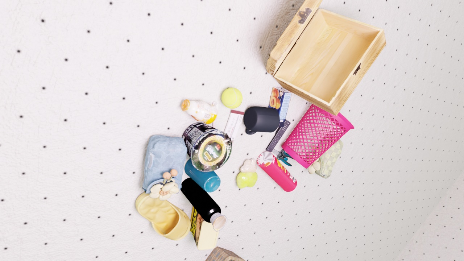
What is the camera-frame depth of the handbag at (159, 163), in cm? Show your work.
Edges: (150, 136), (150, 192)
True size across the line of sight ≈ 16.3 cm
Apparent size = 192 - 136 = 56 px
Focal length ≈ 330 px
Depth = focal length · true size / apparent size = 330 · 16.3 / 56 = 96.1 cm
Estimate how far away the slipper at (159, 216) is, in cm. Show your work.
Edges: (136, 199), (188, 233)
True size across the line of sight ≈ 20.3 cm
Apparent size = √((188 - 136)² + (233 - 199)²) = 62 px
Depth = focal length · true size / apparent size = 330 · 20.3 / 62 = 108.0 cm
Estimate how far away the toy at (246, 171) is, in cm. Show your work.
Edges: (247, 159), (247, 187)
True size across the line of sight ≈ 10.2 cm
Apparent size = 187 - 159 = 28 px
Depth = focal length · true size / apparent size = 330 · 10.2 / 28 = 120.2 cm
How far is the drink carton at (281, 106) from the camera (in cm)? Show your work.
Edges: (287, 90), (279, 122)
True size across the line of sight ≈ 11.3 cm
Apparent size = √((287 - 279)² + (122 - 90)²) = 33 px
Depth = focal length · true size / apparent size = 330 · 11.3 / 33 = 113.0 cm
